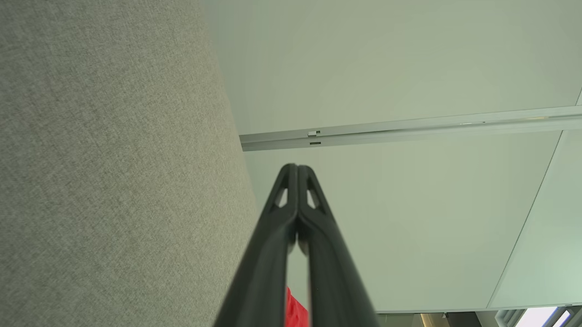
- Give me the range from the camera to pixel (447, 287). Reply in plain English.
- Somewhere near 46.7 inches.
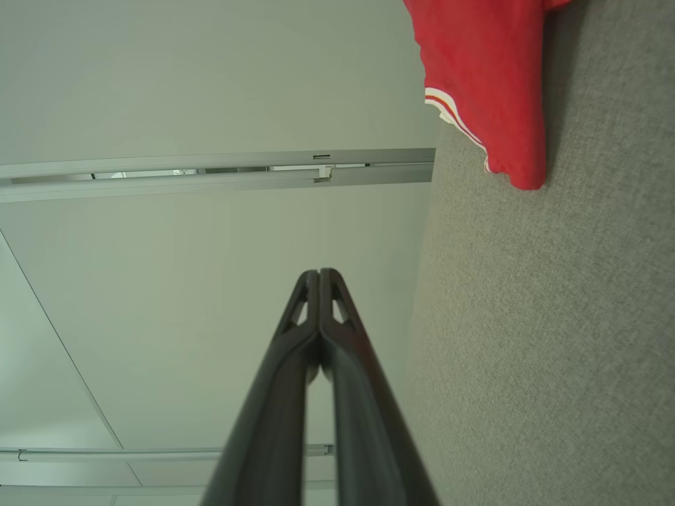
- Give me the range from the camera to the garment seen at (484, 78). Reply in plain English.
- Somewhere near 6.8 inches.
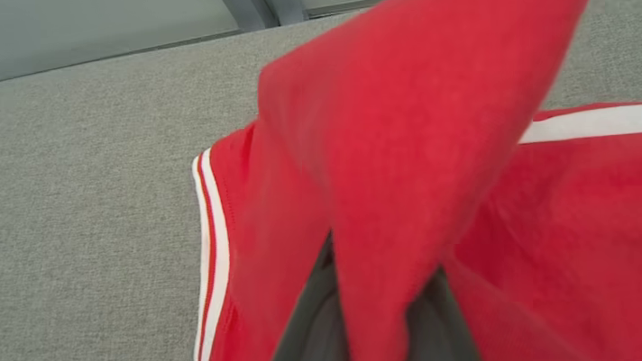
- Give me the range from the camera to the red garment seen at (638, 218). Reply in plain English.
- Somewhere near 6.9 inches.
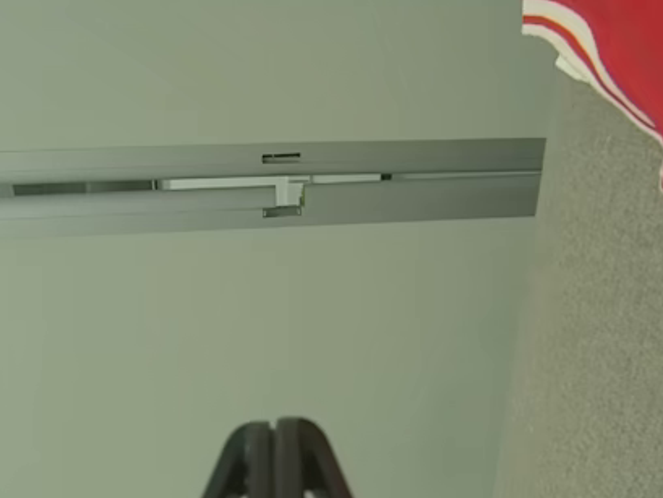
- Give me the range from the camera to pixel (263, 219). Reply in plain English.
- Somewhere near 18.4 inches.
